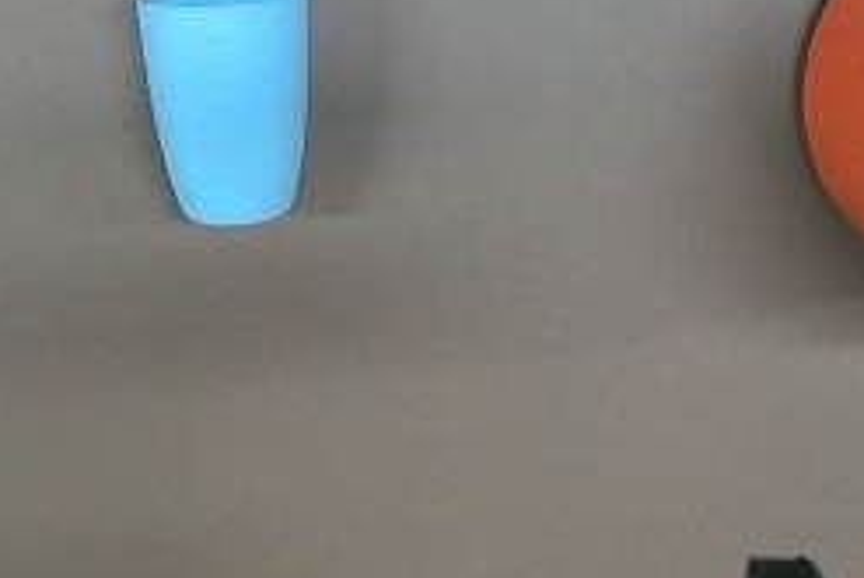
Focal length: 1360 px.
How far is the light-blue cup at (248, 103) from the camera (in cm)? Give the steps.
Real size ≈ 7.1 cm
Edge pixels: (152, 103), (306, 103)
Apparent size = 306 − 152 = 154 px
Distance from the camera = focal length × real size / apparent size = 1360 × 7.1 / 154 = 62.7 cm
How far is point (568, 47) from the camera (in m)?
0.668
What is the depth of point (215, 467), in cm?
70.7
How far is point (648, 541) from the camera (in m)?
0.708
